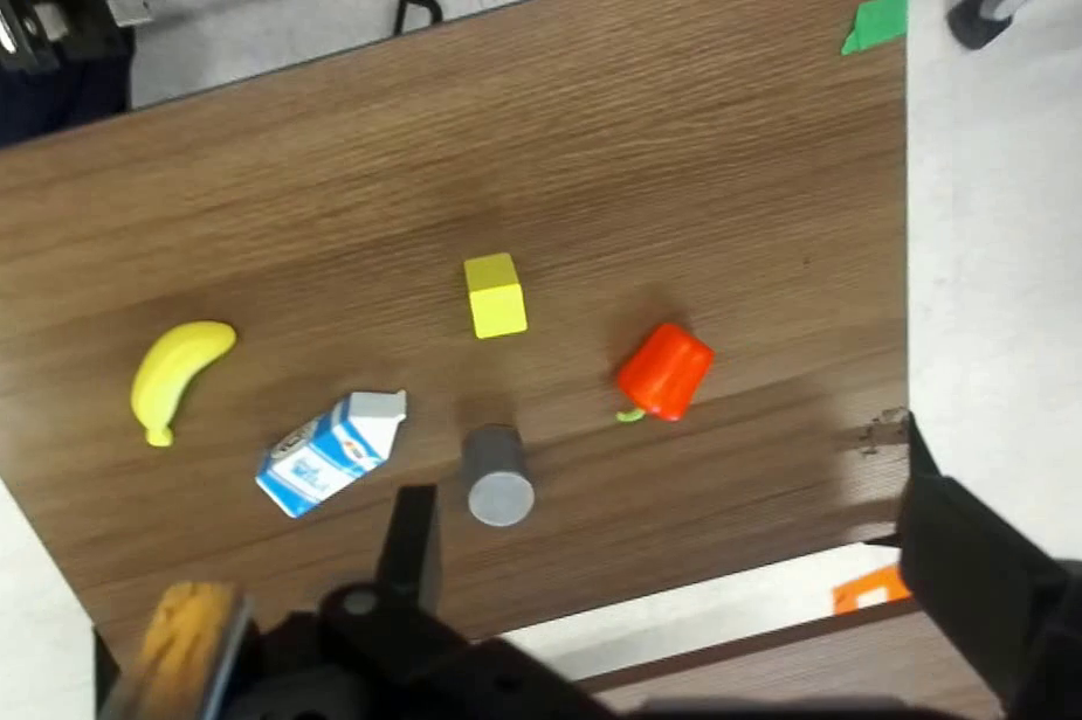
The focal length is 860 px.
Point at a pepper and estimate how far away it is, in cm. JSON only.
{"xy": [659, 375], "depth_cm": 56.0}
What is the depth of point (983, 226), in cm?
132.9
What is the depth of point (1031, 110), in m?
1.25
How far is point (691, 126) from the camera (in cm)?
51.8
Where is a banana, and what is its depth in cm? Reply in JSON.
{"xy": [197, 343], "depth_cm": 52.5}
